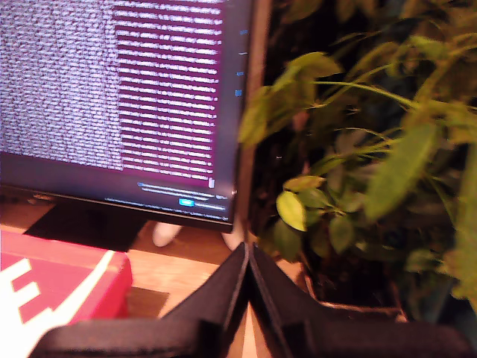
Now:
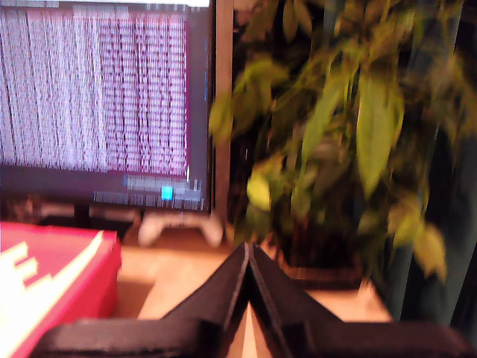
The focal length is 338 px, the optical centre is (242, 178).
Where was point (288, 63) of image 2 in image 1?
[337, 51]
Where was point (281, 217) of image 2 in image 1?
[314, 237]
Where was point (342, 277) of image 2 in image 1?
[379, 308]
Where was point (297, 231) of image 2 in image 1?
[329, 248]
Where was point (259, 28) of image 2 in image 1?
[306, 6]
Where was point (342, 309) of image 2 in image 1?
hidden
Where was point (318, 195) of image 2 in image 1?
[364, 221]
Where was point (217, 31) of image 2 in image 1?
[258, 14]
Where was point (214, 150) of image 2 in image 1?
[243, 155]
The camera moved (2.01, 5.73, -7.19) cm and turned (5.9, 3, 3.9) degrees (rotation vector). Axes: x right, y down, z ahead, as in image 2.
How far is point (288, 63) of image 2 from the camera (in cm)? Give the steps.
Match in image 1: (337, 51)
Lens distortion: small
With the camera's turn undone = (337, 51) rotated by (-5.9, -3, -3.9) degrees = (308, 85)
Parallax in y = 85 − 63 = 22 px
Pixels from centre = 85 − 178 = -93 px
Depth = (focal length × move down − pixels from centre × move ahead) ÷ parallax = (338 × 5.73 − (-93) × (-7.19)) ÷ 22 = (1936.74 − 668.67) ÷ 22 = 1268.07 ÷ 22 = 57.6 cm
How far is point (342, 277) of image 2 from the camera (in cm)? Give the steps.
Match in image 1: (379, 308)
Lens distortion: small
With the camera's turn undone = (379, 308) rotated by (-5.9, -3, -3.9) degrees = (374, 337)
Parallax in y = 337 − 277 = 60 px
Pixels from centre = 337 − 178 = 159 px
Depth = (focal length × move down − pixels from centre × move ahead) ÷ parallax = (338 × 5.73 − 159 × (-7.19)) ÷ 60 = (1936.74 − (-1143.21)) ÷ 60 = 3079.95 ÷ 60 = 51.3 cm
